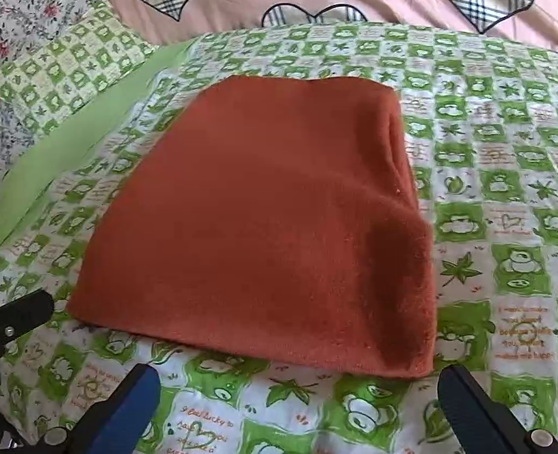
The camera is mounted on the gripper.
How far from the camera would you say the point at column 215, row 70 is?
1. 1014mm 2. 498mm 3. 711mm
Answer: 2.
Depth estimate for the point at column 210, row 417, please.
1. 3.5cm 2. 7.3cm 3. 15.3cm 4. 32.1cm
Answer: 3.
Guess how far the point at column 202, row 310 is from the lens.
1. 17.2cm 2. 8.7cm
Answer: 1.
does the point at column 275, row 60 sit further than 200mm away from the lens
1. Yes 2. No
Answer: 1.
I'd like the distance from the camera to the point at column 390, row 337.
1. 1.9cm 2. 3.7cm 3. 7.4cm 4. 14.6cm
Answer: 4.
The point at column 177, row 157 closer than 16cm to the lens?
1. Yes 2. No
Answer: 2.
